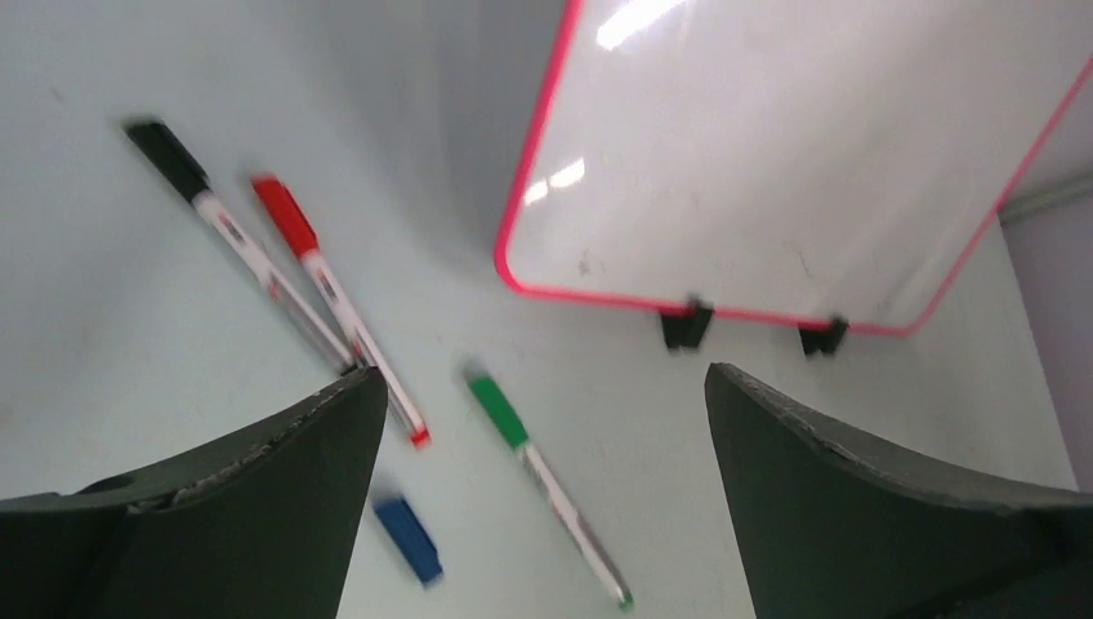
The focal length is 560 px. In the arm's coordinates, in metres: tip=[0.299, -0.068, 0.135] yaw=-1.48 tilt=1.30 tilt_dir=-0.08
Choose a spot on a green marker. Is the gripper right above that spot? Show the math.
Green marker: pixel (483, 387)
Going straight down, the gripper lands at: (402, 444)
Error right in the picture ~ 0.036 m
Error up in the picture ~ 0.029 m
Picture right, in the arm's axes = (cos(yaw), sin(yaw)) = (cos(-1.48), sin(-1.48)) = (0.091, -0.996)
Picture up, in the arm's axes = (-sin(yaw), cos(yaw)) = (0.996, 0.091)
Move = error right * picture right + error up * picture up = 0.036 * (0.091, -0.996) + 0.029 * (0.996, 0.091) = (0.032, -0.033) m
Goal = tip + move = (0.299, -0.068) + (0.032, -0.033) = (0.331, -0.101) m
Distance to move = sqrt(0.032**2 + (-0.033)**2) = 0.046 m
Lined up (within 0.02 m)? 0.046 >= 0.02, so no
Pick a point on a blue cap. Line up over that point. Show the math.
Blue cap: pixel (404, 528)
Going straight down, the gripper lands at: (402, 444)
Error right in the picture ~ 0.002 m
Error up in the picture ~ -0.036 m
Picture right, in the arm's axes = (cos(yaw), sin(yaw)) = (cos(-1.48), sin(-1.48)) = (0.091, -0.996)
Picture up, in the arm's axes = (-sin(yaw), cos(yaw)) = (0.996, 0.091)
Move = error right * picture right + error up * picture up = 0.002 * (0.091, -0.996) + (-0.036) * (0.996, 0.091) = (-0.036, -0.005) m
Goal = tip + move = (0.299, -0.068) + (-0.036, -0.005) = (0.263, -0.073) m
Distance to move = sqrt((-0.036)**2 + (-0.005)**2) = 0.036 m
Lined up before moving (within 0.02 m)? 0.036 >= 0.02, so no
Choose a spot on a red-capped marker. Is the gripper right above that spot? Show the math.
Red-capped marker: pixel (271, 190)
Going straight down, the gripper lands at: (402, 444)
Error right in the picture ~ -0.074 m
Error up in the picture ~ 0.105 m
Picture right, in the arm's axes = (cos(yaw), sin(yaw)) = (cos(-1.48), sin(-1.48)) = (0.091, -0.996)
Picture up, in the arm's axes = (-sin(yaw), cos(yaw)) = (0.996, 0.091)
Move = error right * picture right + error up * picture up = -0.074 * (0.091, -0.996) + 0.105 * (0.996, 0.091) = (0.098, 0.083) m
Goal = tip + move = (0.299, -0.068) + (0.098, 0.083) = (0.397, 0.015) m
Distance to move = sqrt(0.098**2 + 0.083**2) = 0.128 m
Lined up (within 0.02 m)? 0.128 >= 0.02, so no
